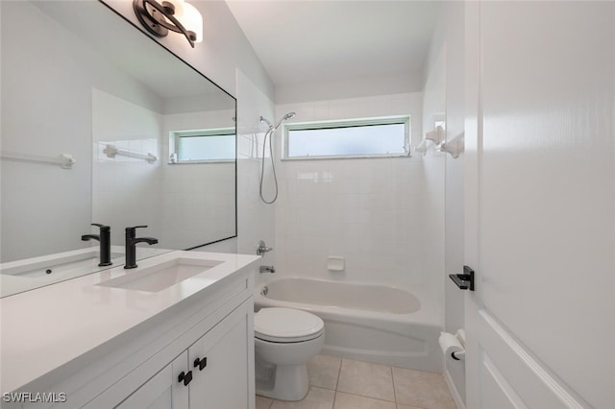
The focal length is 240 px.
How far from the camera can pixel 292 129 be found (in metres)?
2.69

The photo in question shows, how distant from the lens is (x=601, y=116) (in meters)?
0.35

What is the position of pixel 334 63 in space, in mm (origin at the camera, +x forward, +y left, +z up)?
(2260, -258, 1327)

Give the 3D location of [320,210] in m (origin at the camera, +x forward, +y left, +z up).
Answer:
(2.58, -0.14, -0.07)

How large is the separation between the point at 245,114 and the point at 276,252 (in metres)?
1.45

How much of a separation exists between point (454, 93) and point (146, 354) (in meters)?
1.79

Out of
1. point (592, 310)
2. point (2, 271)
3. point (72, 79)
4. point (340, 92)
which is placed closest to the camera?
point (592, 310)

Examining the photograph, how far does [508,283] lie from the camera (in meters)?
0.57

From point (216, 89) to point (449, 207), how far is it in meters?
1.74

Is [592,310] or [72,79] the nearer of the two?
[592,310]

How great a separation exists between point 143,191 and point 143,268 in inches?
15.9

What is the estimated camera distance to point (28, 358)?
424 millimetres

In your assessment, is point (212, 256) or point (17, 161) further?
point (212, 256)

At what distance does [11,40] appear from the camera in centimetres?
71

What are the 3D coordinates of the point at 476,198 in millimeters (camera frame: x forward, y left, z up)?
(750, -528, 20)

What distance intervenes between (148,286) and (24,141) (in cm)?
64

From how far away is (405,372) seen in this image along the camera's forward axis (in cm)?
173

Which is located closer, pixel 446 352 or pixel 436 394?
pixel 446 352

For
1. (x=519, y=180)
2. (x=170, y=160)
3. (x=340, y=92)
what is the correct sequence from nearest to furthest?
1. (x=519, y=180)
2. (x=170, y=160)
3. (x=340, y=92)

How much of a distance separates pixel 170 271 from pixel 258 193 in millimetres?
1238

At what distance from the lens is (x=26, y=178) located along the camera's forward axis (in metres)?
0.75

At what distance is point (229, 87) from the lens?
179 cm

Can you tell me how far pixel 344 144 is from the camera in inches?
101
